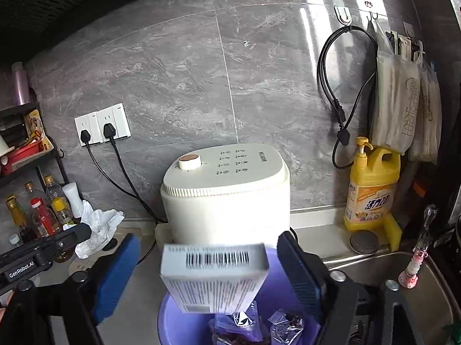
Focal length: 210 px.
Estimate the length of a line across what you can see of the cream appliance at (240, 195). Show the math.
Physical span ≈ 18.3 cm
Edge pixels: (161, 195), (289, 195)
Span in pixels = 289 - 161 = 128 px
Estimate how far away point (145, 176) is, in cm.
54.9
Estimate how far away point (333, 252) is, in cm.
40.8
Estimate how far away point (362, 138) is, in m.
0.36
